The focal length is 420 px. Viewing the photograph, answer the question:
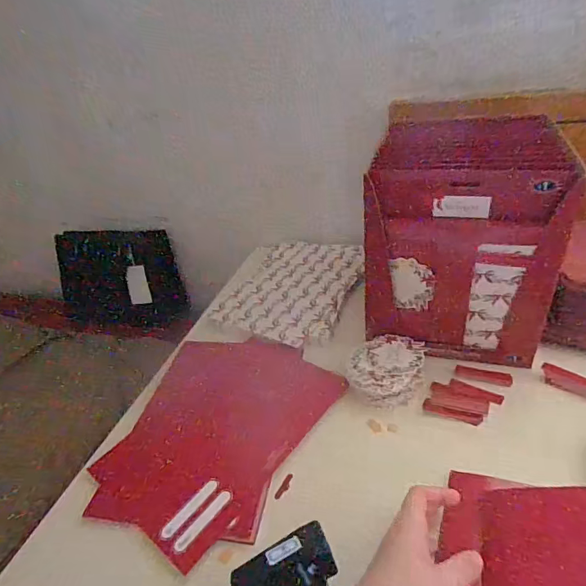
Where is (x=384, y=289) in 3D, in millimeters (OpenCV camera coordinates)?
(111, -4, 506)

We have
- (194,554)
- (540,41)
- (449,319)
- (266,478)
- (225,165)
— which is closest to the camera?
(194,554)

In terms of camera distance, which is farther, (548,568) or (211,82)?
(211,82)

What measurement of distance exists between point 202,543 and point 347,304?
0.374 m

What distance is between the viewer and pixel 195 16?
2.047ft

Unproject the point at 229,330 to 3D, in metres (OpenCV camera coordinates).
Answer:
(-0.093, 0.056, 0.611)

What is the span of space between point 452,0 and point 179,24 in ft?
1.291

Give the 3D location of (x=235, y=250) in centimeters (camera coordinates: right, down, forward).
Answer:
(-11.0, -8.2, 80.2)

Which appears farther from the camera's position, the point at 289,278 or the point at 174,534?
the point at 289,278

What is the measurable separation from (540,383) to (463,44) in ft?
1.601

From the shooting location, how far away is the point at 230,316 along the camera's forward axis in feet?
2.086

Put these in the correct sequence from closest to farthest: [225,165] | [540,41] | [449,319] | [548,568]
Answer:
[548,568]
[449,319]
[540,41]
[225,165]

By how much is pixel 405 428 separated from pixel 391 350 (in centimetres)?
9.2

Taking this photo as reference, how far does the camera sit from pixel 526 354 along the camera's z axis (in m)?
0.495

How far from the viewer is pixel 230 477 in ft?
1.391

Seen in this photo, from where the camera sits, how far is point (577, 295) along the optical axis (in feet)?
1.674

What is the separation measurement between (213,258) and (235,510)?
48.1 centimetres

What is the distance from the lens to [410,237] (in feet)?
1.519

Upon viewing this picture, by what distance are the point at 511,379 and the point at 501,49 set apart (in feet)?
1.556

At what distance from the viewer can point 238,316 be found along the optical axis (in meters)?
0.635

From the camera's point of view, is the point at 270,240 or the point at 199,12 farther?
the point at 270,240

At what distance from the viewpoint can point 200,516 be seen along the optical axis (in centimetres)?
39.3

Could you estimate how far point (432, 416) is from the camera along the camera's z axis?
0.465 meters
